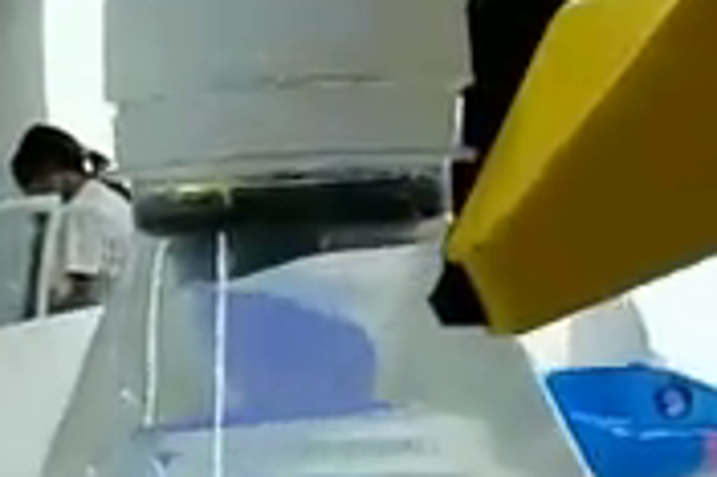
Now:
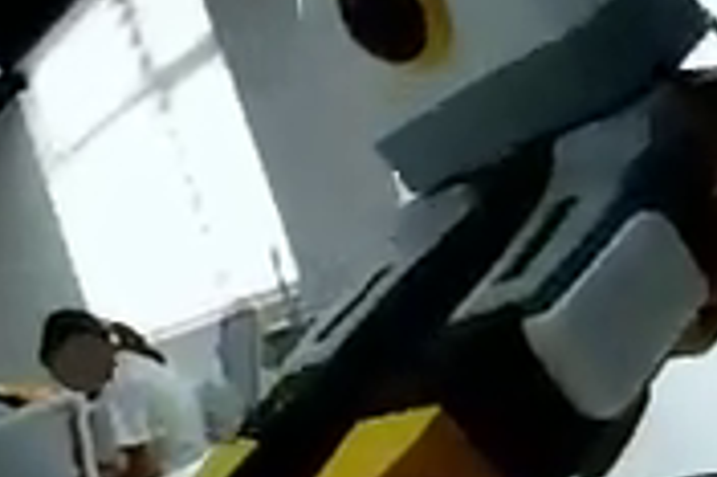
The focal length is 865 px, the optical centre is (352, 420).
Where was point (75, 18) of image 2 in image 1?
out of view
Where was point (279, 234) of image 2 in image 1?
hidden
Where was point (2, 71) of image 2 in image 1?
out of view
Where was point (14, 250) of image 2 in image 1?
out of view
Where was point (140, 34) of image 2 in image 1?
out of view
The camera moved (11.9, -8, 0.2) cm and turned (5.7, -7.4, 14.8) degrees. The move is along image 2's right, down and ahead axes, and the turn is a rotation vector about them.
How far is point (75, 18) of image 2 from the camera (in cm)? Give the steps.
Same point in image 1: out of view, so can't triangulate
Depth ≈ 406.2 cm
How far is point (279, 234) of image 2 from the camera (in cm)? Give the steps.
Same point in image 1: hidden, so can't triangulate
Depth ≈ 352.2 cm
